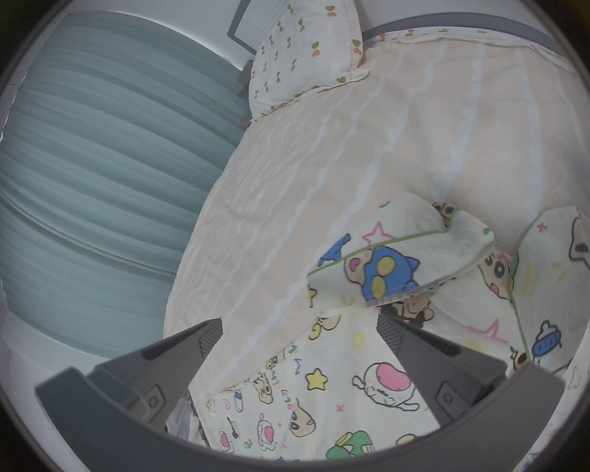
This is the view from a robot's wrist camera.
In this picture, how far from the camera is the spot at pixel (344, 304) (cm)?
Roughly 11.7 cm from the viewpoint.
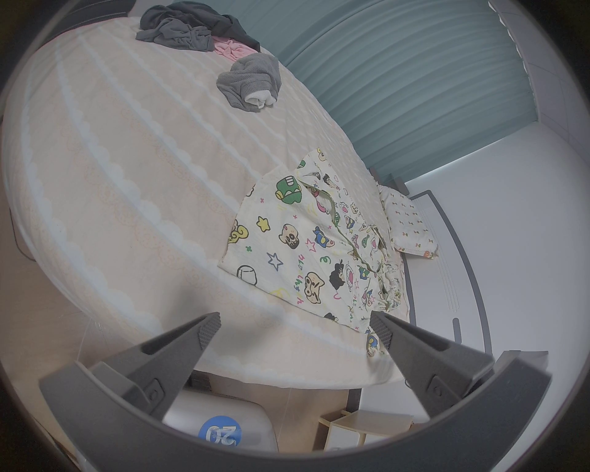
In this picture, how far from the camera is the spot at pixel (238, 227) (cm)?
Roughly 17.9 cm from the viewpoint.
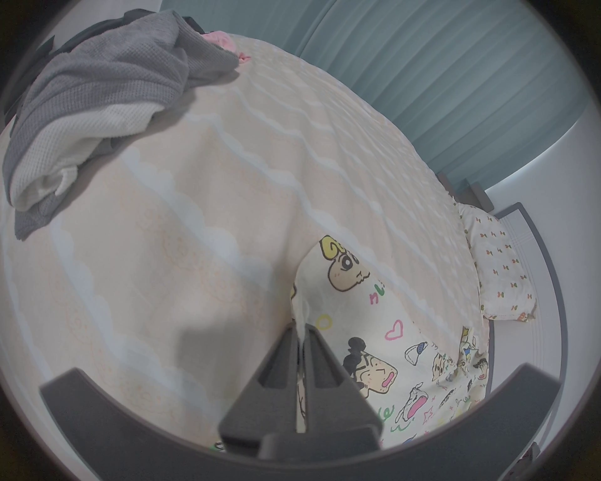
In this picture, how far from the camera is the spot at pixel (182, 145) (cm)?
Roughly 10.0 cm from the viewpoint.
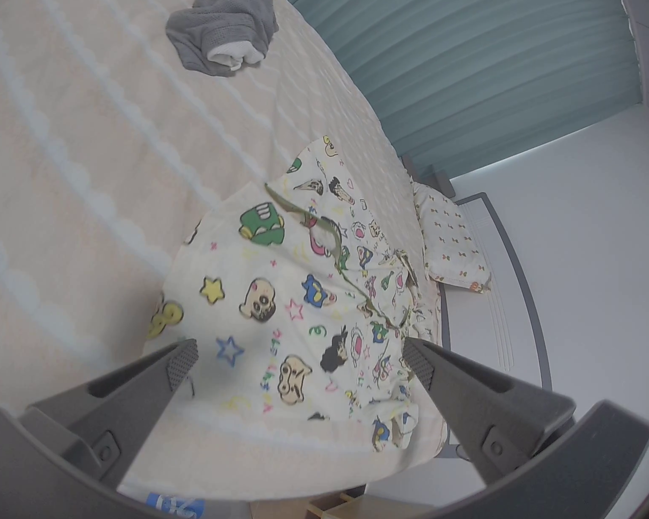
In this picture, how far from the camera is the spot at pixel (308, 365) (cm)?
Roughly 22.9 cm from the viewpoint.
